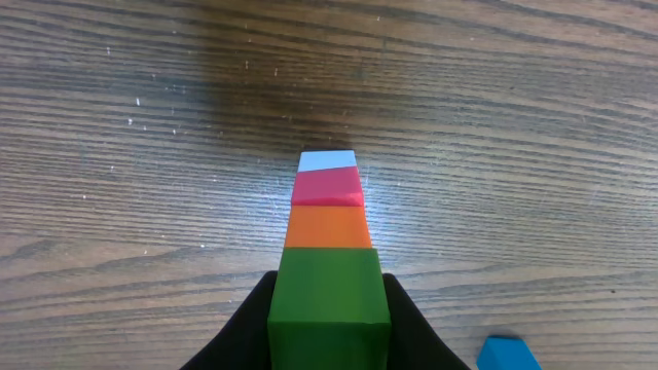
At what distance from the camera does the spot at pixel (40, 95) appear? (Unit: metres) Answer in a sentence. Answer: The spot at pixel (40, 95) has a depth from the camera of 0.153 m.
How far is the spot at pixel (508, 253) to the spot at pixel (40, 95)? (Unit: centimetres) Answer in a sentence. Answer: A string stretched from the spot at pixel (508, 253) to the spot at pixel (40, 95) would measure 25.0 cm.
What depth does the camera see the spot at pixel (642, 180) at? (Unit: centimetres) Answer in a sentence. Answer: Along the camera's viewing axis, the spot at pixel (642, 180) is 17.3 cm out.
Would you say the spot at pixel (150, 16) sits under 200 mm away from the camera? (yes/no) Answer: yes
